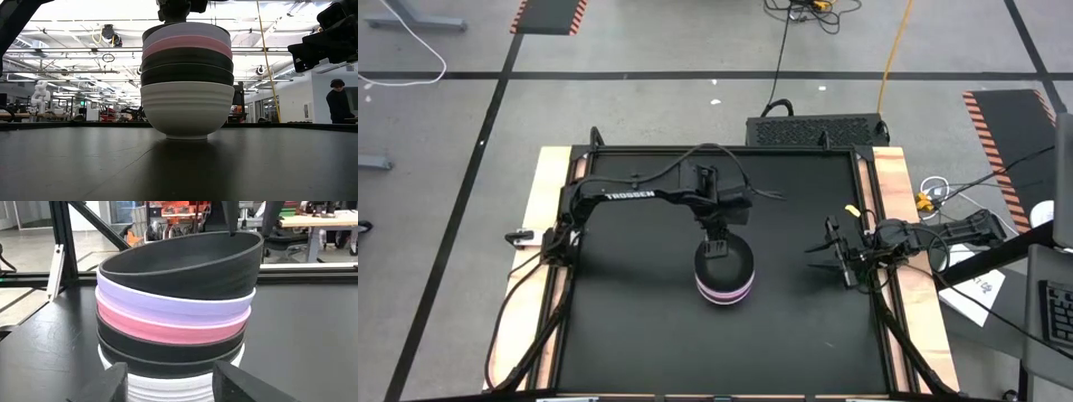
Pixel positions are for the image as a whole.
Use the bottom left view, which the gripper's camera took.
Looking down from my wrist, is the pink bowl at pixel (172, 327) off to my left? (Y/N)
N
Check the distance from my fingertips to the lavender bowl at pixel (168, 303).
5.1 inches in a straight line.
Along the direction of approach, how far does the pink bowl at pixel (172, 327) lie ahead of the tips?
Close to 5.1 inches.
